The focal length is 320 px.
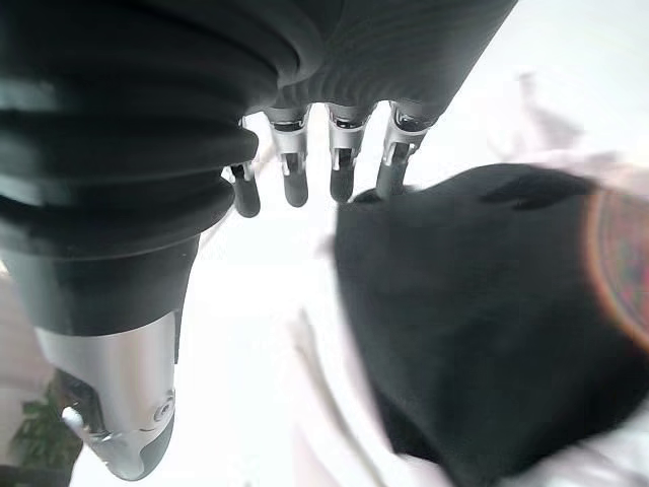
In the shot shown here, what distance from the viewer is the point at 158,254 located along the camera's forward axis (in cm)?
6.2

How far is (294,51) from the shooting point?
0.064 m

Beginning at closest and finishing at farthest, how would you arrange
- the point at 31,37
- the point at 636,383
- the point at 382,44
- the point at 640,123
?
the point at 31,37, the point at 382,44, the point at 636,383, the point at 640,123

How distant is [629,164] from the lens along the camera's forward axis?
214mm

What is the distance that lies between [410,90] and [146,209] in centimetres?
7.9

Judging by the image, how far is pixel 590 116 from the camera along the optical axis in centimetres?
24.6

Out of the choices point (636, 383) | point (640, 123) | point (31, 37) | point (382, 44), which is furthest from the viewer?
point (640, 123)

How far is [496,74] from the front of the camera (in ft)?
1.106

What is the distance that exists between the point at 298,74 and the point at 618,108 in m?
0.288

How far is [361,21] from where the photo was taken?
2.66 inches

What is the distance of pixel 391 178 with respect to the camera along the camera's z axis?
0.512 ft

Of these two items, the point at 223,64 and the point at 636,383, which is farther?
the point at 636,383

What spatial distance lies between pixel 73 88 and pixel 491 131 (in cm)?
35.0

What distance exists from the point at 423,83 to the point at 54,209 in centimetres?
9.1

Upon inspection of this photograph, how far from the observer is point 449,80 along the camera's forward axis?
0.296ft

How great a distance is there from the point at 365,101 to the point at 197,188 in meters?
0.062

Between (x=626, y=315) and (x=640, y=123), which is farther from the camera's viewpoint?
(x=640, y=123)

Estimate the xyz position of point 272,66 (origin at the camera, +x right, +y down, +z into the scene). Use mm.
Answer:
(-7, -38, 63)

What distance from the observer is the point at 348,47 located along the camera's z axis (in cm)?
7.4

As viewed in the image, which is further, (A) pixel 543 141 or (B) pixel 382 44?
(A) pixel 543 141

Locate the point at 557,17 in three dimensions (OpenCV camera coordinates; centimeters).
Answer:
(24.5, -23.8, 31.2)

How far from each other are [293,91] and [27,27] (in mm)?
65

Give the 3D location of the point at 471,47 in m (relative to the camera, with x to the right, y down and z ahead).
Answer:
(0.040, -0.052, 0.079)
